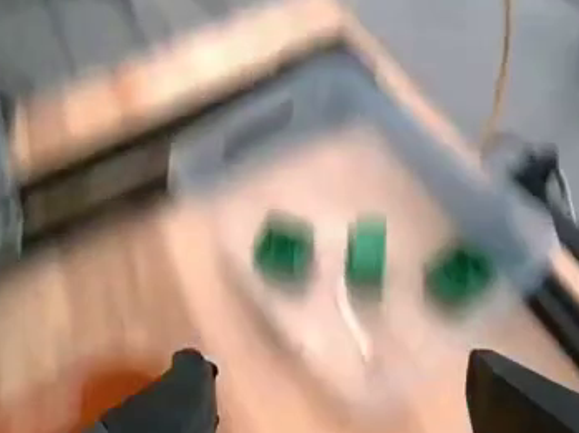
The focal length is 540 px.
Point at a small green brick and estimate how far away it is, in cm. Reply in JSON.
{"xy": [367, 238], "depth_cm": 33.5}
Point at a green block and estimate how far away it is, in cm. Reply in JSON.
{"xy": [286, 234], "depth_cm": 35.7}
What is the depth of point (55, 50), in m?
1.756
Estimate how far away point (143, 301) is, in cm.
38.0
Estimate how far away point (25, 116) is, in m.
0.500
